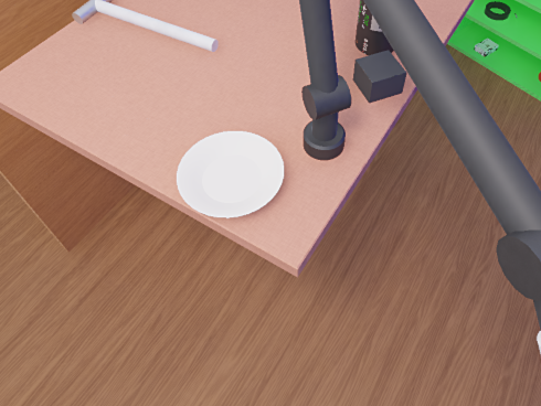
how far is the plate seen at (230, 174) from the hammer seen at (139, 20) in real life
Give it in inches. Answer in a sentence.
They're about 17.1 in apart.
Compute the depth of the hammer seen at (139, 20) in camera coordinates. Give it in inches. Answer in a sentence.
The hammer seen at (139, 20) sits about 37.7 in away.
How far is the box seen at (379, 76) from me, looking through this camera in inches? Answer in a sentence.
The depth is 31.2 in.
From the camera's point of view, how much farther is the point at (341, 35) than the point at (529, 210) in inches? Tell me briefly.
About 22.9 in.
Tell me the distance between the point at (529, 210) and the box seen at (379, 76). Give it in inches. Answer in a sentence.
It's about 19.4 in.
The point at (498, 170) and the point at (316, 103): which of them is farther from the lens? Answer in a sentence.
That would be the point at (316, 103).
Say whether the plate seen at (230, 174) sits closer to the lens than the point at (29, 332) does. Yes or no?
Yes
